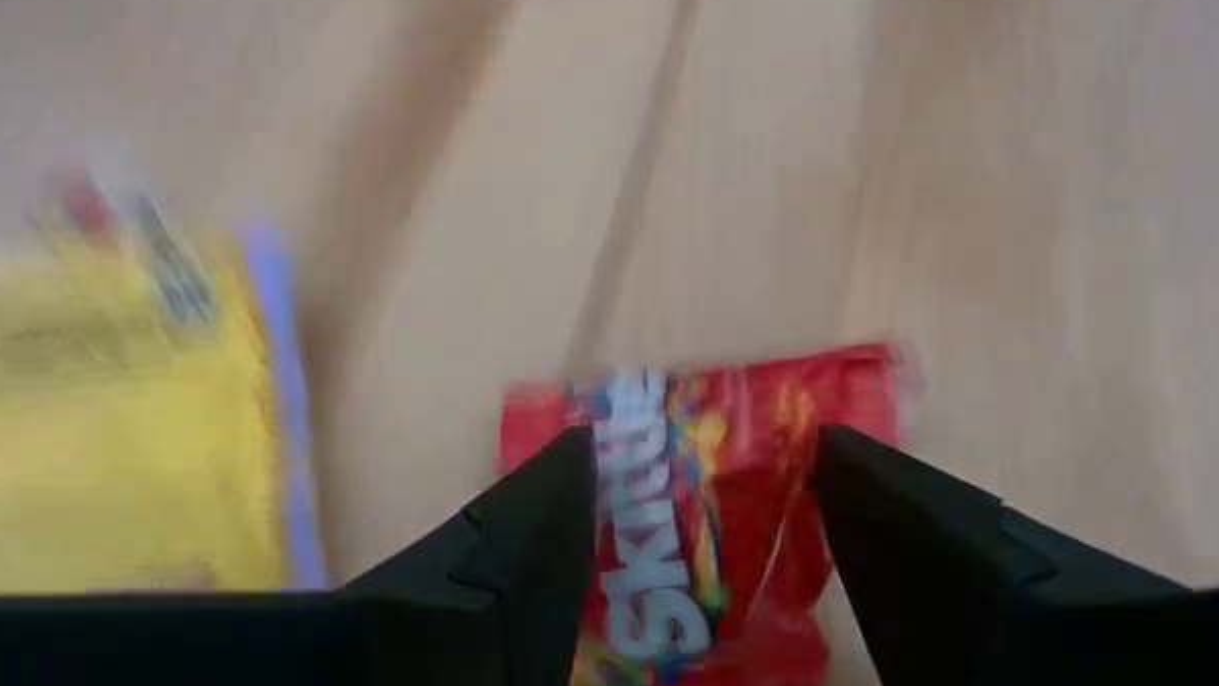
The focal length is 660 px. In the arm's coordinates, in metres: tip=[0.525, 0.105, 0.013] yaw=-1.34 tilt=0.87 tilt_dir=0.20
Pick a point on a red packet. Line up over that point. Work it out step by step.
Red packet: pixel (690, 507)
Going straight down, the gripper lands at: (707, 453)
Gap right in the picture: about -0.003 m
Gap up in the picture: about -0.010 m
Picture right, in the arm's axes = (cos(yaw), sin(yaw)) = (cos(-1.34), sin(-1.34)) = (0.229, -0.973)
Picture up, in the arm's axes = (-sin(yaw), cos(yaw)) = (0.973, 0.229)
Move = gap right * picture right + gap up * picture up = -0.003 * (0.229, -0.973) + (-0.010) * (0.973, 0.229) = (-0.010, 0.001) m
New position = tip + move = (0.525, 0.105) + (-0.010, 0.001) = (0.515, 0.106) m
Distance to move = sqrt((-0.010)^2 + 0.001^2) = 0.010 m
Lined up already (within 0.02 m)? 0.010 < 0.02, so yes
